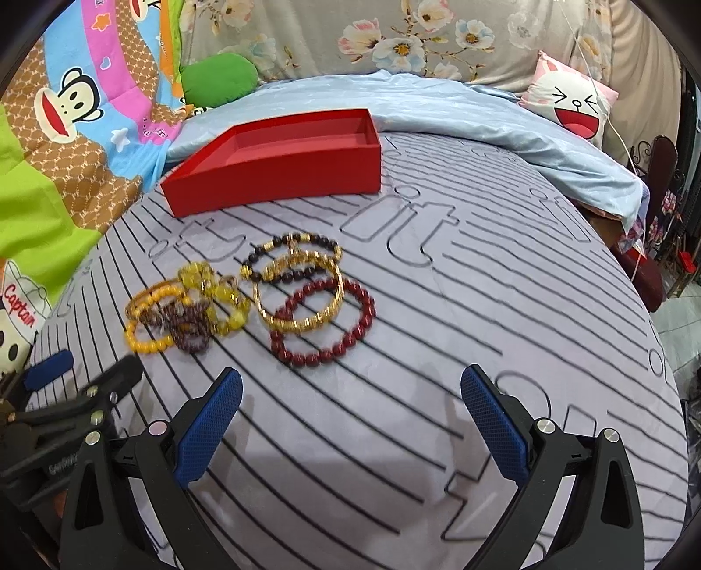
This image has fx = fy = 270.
(1) Give the range difference of the spot at x=134, y=253 relative to the spot at x=228, y=409. Roughly is fine. Tell me briefly.
Solution: Just about 13 centimeters.
(2) The spot at x=385, y=299: more than 7.5 centimeters from the lens or not?
Solution: yes
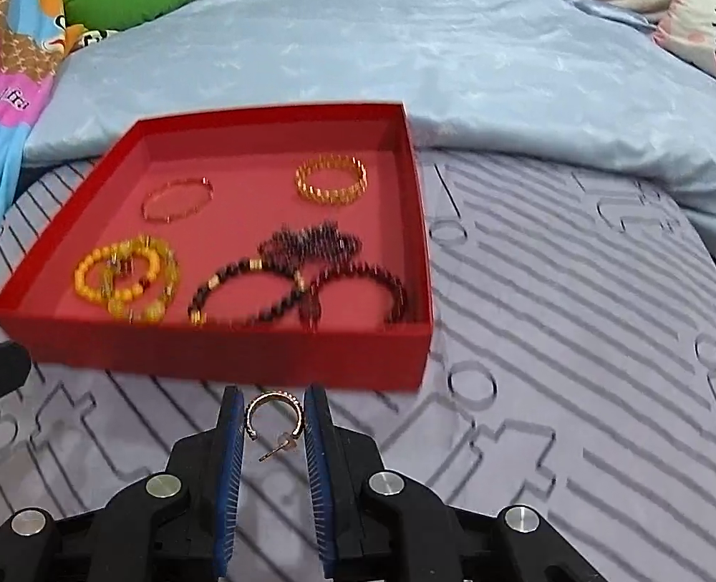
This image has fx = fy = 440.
(3) Give the range difference of the spot at x=18, y=296 relative to the spot at x=474, y=551. Roughly is fine. Tell me briefly.
Solution: Just about 14 centimeters.
(4) The spot at x=556, y=316: more than 14 centimeters from the lens or not?
Solution: yes
